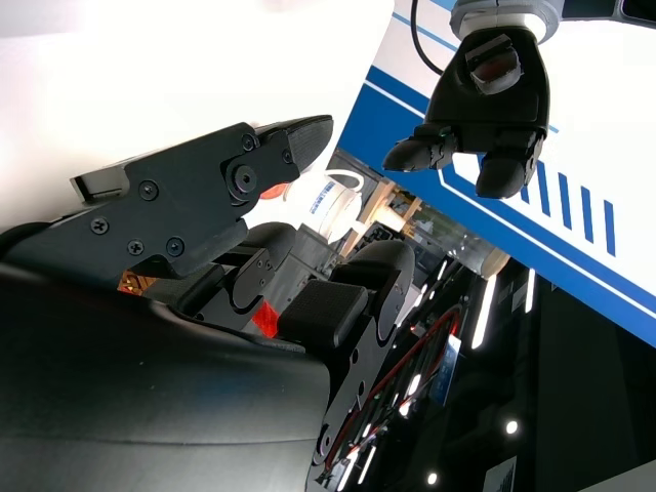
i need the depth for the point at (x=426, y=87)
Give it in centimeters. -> 108.5 cm
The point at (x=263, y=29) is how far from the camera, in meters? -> 0.314 m
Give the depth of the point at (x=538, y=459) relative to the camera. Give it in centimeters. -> 252.9 cm
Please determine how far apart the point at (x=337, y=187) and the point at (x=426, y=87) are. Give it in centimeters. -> 64.3 cm
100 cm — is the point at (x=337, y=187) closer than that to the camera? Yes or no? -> Yes
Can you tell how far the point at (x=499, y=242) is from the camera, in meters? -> 1.179 m
